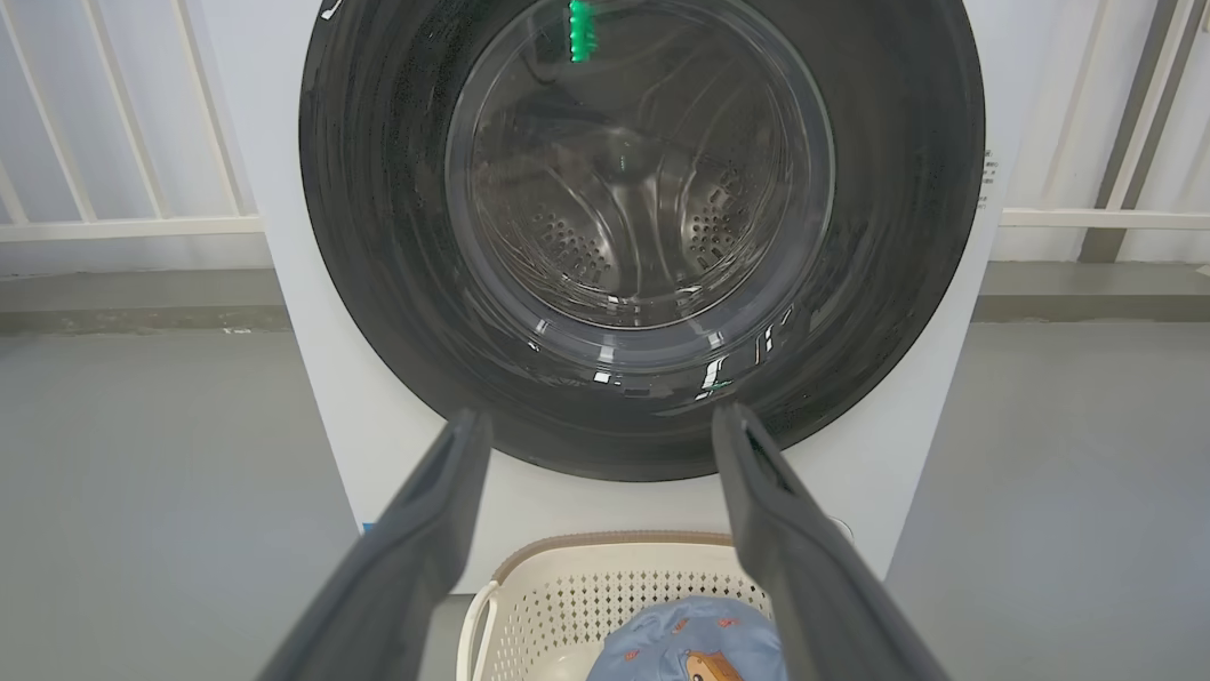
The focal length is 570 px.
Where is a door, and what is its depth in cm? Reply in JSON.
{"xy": [916, 155], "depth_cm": 38.7}
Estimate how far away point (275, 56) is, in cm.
38.3
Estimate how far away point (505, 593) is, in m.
0.52
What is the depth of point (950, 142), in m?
0.38
